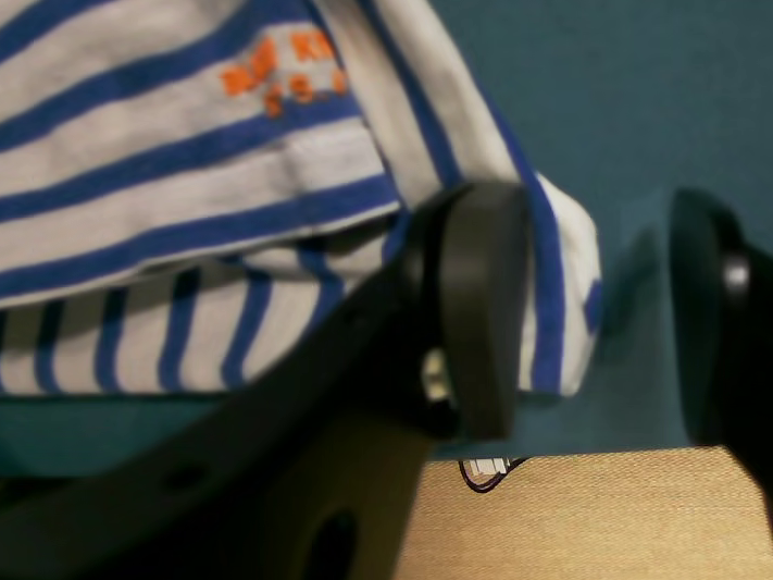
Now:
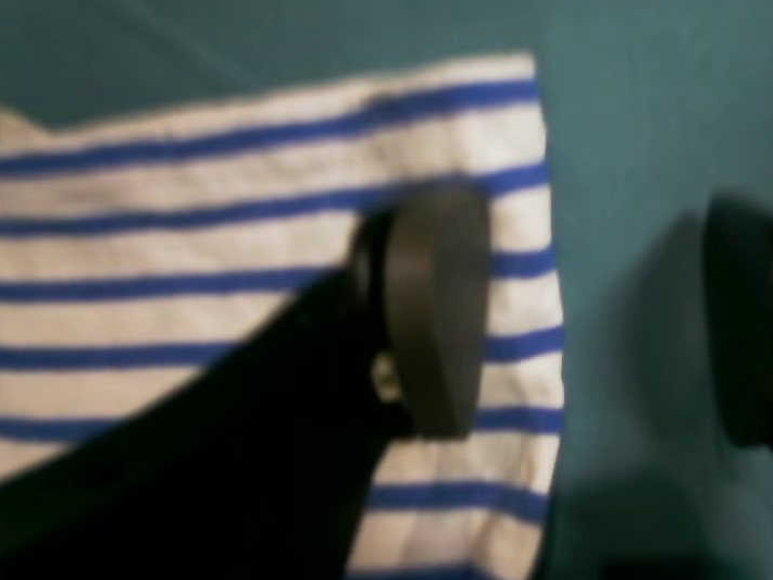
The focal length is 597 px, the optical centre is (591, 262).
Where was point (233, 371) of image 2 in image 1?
on the gripper
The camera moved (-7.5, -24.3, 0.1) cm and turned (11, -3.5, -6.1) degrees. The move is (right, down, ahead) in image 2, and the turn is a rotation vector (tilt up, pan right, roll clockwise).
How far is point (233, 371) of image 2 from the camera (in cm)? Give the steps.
Same point in image 1: it moves with the camera, so can't triangulate
Depth by eye ≈ 7.0 cm
